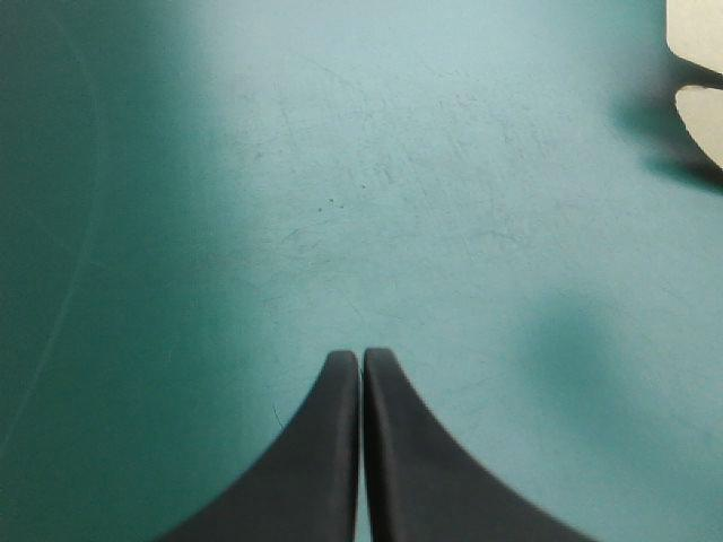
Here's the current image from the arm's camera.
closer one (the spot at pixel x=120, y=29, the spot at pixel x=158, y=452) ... The spot at pixel x=158, y=452
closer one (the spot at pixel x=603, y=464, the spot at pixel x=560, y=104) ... The spot at pixel x=603, y=464
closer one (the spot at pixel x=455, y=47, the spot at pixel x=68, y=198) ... The spot at pixel x=68, y=198
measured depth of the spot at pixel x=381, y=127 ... 499 millimeters
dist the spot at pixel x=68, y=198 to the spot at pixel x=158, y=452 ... 218 millimeters
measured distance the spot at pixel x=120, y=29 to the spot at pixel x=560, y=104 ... 452 millimeters
